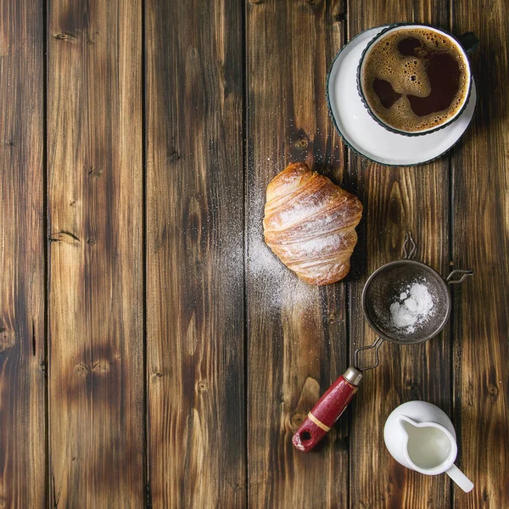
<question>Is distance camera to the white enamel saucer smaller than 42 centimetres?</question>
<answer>no</answer>
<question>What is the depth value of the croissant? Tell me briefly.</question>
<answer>79.1 centimetres or so.</answer>
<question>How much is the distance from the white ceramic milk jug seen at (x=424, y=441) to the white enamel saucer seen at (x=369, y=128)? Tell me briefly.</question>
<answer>Roughly 30.1 centimetres.</answer>
